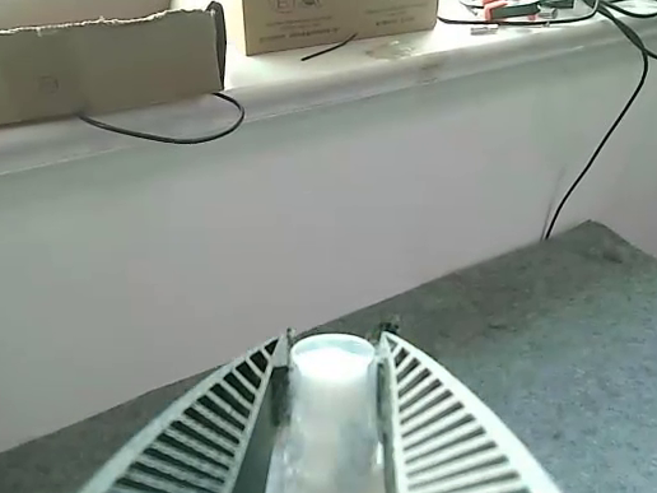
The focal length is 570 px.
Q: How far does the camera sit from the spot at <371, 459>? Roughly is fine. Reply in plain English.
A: About 13 cm.
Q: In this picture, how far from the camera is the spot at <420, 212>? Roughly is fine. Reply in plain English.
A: It's roughly 59 cm from the lens.
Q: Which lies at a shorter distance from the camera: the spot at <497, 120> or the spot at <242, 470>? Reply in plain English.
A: The spot at <242, 470>.
